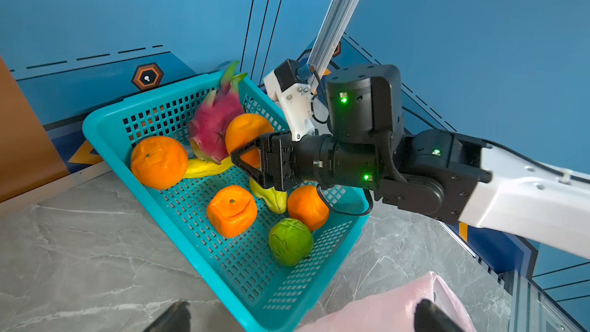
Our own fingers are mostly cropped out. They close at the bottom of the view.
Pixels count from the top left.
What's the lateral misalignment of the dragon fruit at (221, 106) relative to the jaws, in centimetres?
Left 12.3 cm
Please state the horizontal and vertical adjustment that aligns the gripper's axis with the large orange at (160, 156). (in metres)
Left 0.201 m, down 0.048 m
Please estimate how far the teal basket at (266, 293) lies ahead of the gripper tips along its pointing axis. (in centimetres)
19.5 cm
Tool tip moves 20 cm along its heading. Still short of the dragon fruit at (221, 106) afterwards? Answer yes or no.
Yes
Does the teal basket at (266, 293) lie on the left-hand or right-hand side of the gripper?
Left
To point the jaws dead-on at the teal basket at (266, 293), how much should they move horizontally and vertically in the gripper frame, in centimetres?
Left 5.2 cm, down 22.7 cm
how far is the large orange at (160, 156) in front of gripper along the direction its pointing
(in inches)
10.4 in
